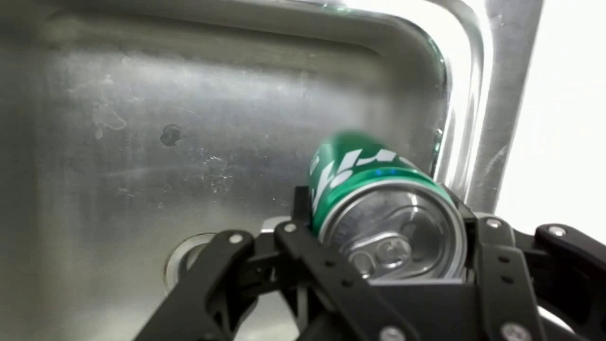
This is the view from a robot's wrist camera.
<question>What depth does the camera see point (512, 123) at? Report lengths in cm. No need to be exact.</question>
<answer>That's 24 centimeters.</answer>
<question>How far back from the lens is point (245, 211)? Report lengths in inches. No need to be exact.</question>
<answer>About 15 inches from the camera.</answer>
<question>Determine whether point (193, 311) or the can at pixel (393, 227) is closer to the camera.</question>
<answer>Point (193, 311), it seems.</answer>
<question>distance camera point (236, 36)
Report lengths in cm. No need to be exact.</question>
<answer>About 34 centimeters.</answer>
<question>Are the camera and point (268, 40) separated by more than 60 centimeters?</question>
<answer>no</answer>
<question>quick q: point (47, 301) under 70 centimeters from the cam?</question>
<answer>yes</answer>
